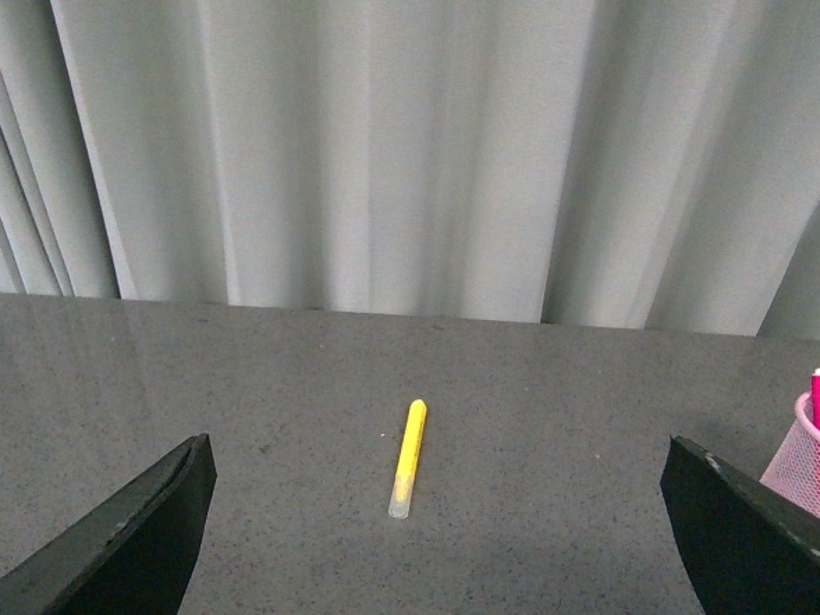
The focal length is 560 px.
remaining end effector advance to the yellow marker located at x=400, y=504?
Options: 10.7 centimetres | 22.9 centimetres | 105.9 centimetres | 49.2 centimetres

22.9 centimetres

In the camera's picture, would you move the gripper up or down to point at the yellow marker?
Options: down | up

down

